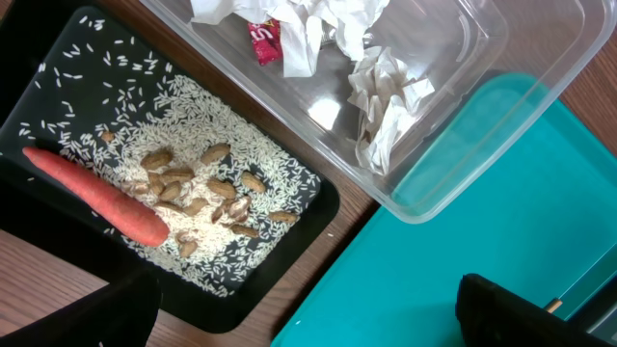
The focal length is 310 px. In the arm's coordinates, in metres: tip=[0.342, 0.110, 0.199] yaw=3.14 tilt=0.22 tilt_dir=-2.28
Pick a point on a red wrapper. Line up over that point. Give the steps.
Red wrapper: pixel (264, 32)
Spot straight below the gripper: (276, 148)
Error right in the picture ≈ -0.008 m
Error up in the picture ≈ 0.093 m
Picture right, in the arm's axes = (cos(yaw), sin(yaw)) = (cos(3.14), sin(3.14)) = (-1.000, 0.002)
Picture up, in the arm's axes = (-sin(yaw), cos(yaw)) = (-0.002, -1.000)
Move = error right × picture right + error up × picture up = -0.008 × (-1.000, 0.002) + 0.093 × (-0.002, -1.000) = (0.008, -0.093) m
Target = tip + move = (0.342, 0.110) + (0.008, -0.093) = (0.350, 0.017) m
Length of the move = √(0.008² + (-0.093)²) = 0.093 m
Lined up already (within 0.02 m)? 0.093 ≥ 0.02, so no
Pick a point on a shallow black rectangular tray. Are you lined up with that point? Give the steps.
Shallow black rectangular tray: pixel (43, 217)
Spot straight below the gripper: (276, 148)
Error right in the picture ≈ -0.203 m
Error up in the picture ≈ -0.055 m
Picture right, in the arm's axes = (cos(yaw), sin(yaw)) = (cos(3.14), sin(3.14)) = (-1.000, 0.002)
Picture up, in the arm's axes = (-sin(yaw), cos(yaw)) = (-0.002, -1.000)
Move = error right × picture right + error up × picture up = -0.203 × (-1.000, 0.002) + (-0.055) × (-0.002, -1.000) = (0.203, 0.055) m
Target = tip + move = (0.342, 0.110) + (0.203, 0.055) = (0.545, 0.165) m
Length of the move = √(0.203² + 0.055²) = 0.210 m
Lined up (within 0.02 m)? 0.210 ≥ 0.02, so no
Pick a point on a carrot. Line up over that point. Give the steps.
Carrot: pixel (127, 213)
Spot straight below the gripper: (276, 148)
Error right in the picture ≈ -0.129 m
Error up in the picture ≈ -0.051 m
Picture right, in the arm's axes = (cos(yaw), sin(yaw)) = (cos(3.14), sin(3.14)) = (-1.000, 0.002)
Picture up, in the arm's axes = (-sin(yaw), cos(yaw)) = (-0.002, -1.000)
Move = error right × picture right + error up × picture up = -0.129 × (-1.000, 0.002) + (-0.051) × (-0.002, -1.000) = (0.129, 0.051) m
Target = tip + move = (0.342, 0.110) + (0.129, 0.051) = (0.471, 0.161) m
Length of the move = √(0.129² + 0.051²) = 0.139 m
Lined up already (within 0.02 m)? 0.139 ≥ 0.02, so no
